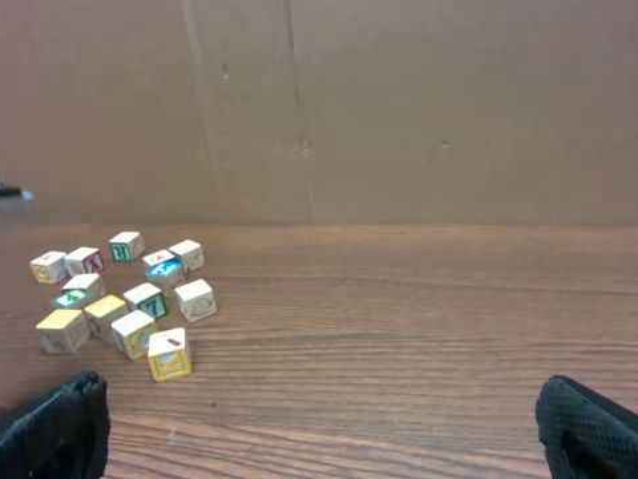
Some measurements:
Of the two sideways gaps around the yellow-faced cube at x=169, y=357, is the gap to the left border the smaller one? yes
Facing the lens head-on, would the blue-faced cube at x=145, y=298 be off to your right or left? right
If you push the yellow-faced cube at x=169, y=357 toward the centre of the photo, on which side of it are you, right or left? left
